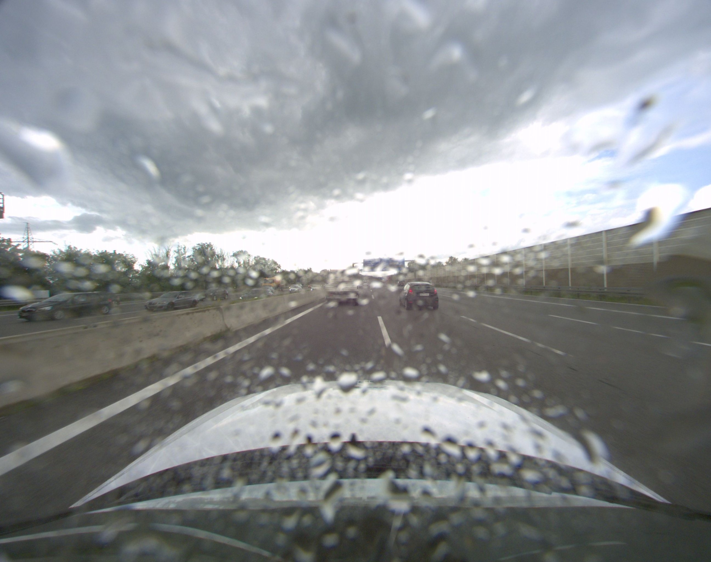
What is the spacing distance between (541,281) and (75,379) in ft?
125

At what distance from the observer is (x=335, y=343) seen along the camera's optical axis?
21.7ft

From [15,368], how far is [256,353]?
10.7 ft

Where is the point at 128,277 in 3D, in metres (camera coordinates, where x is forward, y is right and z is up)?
(71.48, -62.32, 0.66)

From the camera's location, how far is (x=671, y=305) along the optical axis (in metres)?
14.9

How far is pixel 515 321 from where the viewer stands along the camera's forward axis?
9.71 m

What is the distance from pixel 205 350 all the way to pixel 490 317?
10.1 metres

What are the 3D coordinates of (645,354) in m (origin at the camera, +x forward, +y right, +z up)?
(5.20, 5.58, -1.46)

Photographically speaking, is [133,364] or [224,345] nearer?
[133,364]

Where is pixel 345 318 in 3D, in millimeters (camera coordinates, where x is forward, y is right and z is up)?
(11212, -641, -1622)

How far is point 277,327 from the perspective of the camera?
911 centimetres

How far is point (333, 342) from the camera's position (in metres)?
6.83

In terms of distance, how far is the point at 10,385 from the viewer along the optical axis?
3327 millimetres

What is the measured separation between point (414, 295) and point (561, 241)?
83.9 ft

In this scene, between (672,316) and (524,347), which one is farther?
(672,316)

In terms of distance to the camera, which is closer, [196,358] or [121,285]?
[196,358]

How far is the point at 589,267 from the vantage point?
24893 mm

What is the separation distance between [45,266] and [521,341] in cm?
8733

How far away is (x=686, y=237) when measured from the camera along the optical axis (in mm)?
17411

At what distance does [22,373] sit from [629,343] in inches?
436

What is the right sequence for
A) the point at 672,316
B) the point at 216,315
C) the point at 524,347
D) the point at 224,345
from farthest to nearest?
the point at 672,316 > the point at 216,315 > the point at 224,345 > the point at 524,347

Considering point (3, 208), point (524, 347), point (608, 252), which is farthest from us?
point (608, 252)

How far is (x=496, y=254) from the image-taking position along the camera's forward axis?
141 feet
